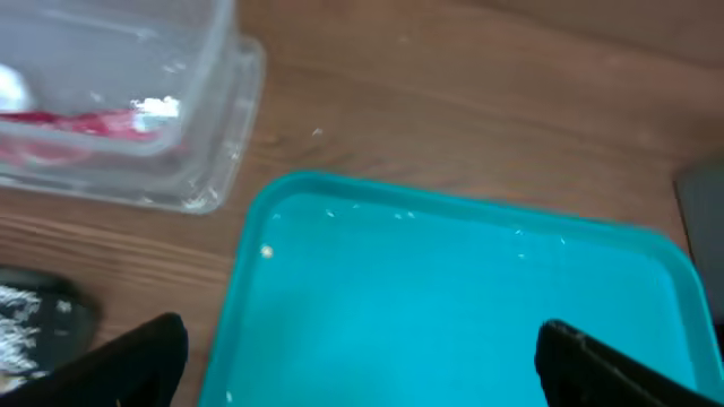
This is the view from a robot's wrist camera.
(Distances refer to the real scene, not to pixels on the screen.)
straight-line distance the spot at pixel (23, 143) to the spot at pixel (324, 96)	24.1 cm
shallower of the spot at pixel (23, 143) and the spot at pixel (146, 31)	The spot at pixel (23, 143)
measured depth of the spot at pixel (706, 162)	37.1 cm
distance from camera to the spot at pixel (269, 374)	26.4 cm
